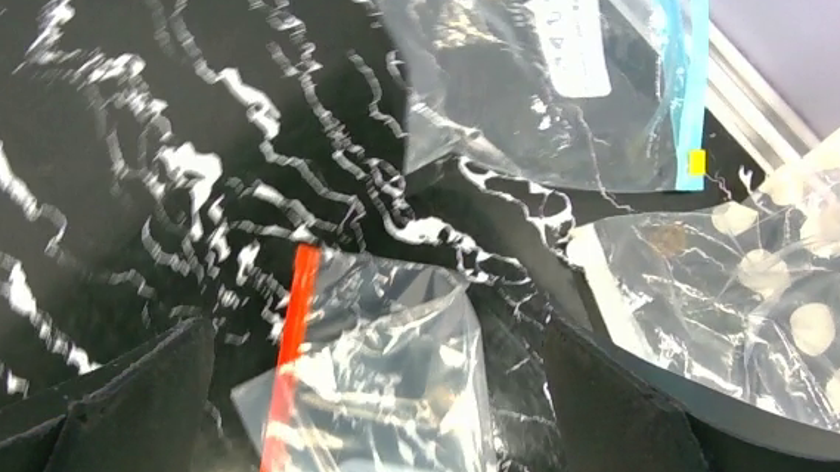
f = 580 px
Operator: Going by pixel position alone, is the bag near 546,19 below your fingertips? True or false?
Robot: False.
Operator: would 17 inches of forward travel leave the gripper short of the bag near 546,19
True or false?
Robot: false
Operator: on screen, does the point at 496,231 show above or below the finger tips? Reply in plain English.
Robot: The point at 496,231 appears above the finger tips in the shot.
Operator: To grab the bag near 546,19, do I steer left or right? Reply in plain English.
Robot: From the hand's current position, the bag near 546,19 is to the right.
